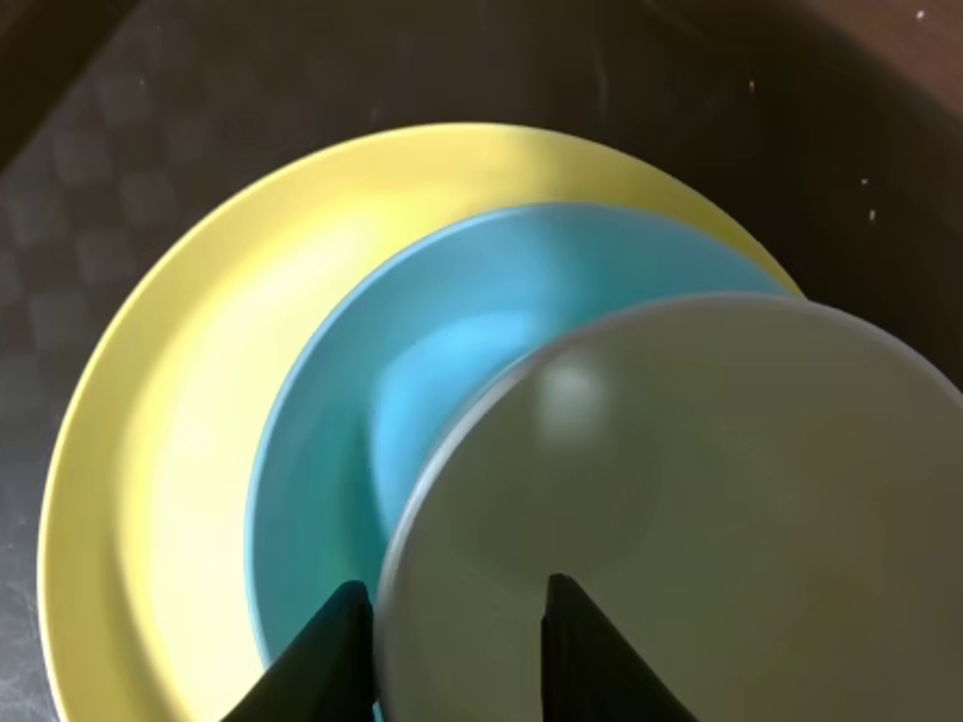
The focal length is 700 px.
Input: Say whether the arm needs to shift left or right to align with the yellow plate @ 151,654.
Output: Left
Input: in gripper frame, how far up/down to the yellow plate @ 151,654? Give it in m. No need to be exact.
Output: 0.04 metres down
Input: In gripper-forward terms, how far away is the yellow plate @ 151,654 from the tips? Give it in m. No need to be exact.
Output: 0.04 metres
